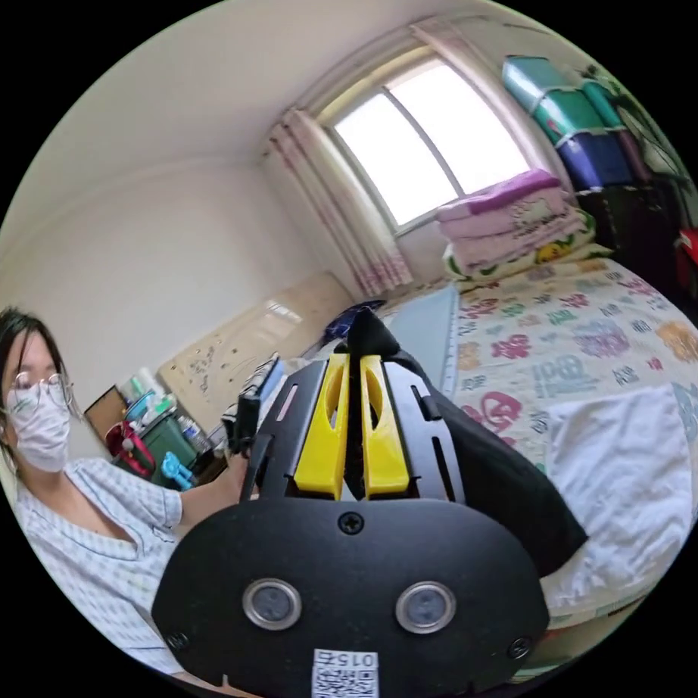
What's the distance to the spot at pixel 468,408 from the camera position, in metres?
approx. 0.710 m
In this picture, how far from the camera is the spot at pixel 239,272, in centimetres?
approx. 243.9 cm
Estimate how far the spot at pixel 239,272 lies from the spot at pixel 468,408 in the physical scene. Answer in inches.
approx. 110.7 in
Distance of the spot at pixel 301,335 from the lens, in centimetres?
approx. 276.7 cm
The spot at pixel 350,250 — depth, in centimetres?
approx. 289.3 cm
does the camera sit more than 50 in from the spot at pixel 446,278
yep
